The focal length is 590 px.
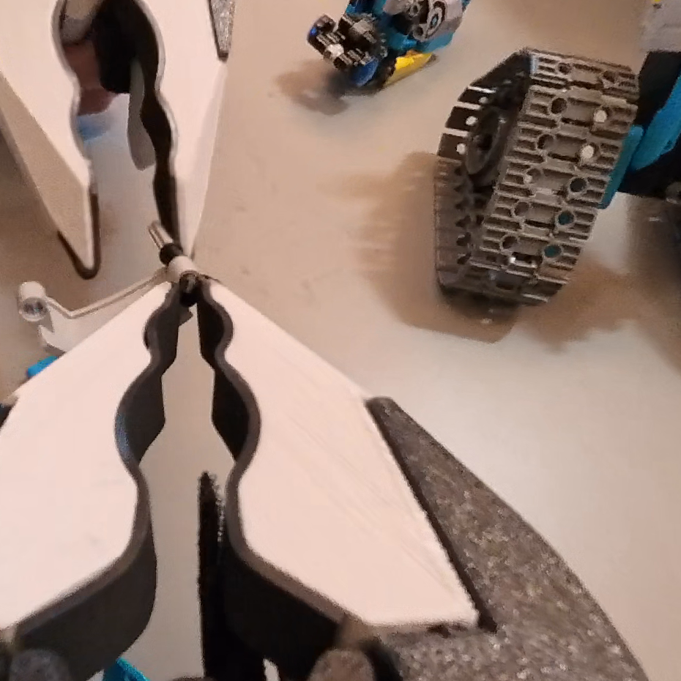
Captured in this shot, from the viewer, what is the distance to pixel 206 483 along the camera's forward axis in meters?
0.197

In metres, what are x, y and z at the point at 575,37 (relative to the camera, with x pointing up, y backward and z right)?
(0.194, -0.431, 0.139)

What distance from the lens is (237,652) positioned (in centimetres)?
17.4

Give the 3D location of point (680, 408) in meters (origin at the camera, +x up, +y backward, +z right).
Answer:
(-0.028, -0.279, 0.128)

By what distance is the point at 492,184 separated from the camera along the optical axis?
30.8 centimetres

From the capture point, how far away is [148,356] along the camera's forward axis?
0.100 m

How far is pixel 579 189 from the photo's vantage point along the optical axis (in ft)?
0.805

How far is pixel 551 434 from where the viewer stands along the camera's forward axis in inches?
10.00

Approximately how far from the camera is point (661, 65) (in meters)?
0.254

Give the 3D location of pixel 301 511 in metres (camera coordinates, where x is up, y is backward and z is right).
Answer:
(-0.022, -0.077, -0.006)

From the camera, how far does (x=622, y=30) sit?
1.473 feet

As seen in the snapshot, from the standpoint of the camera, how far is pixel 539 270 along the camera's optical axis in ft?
0.830
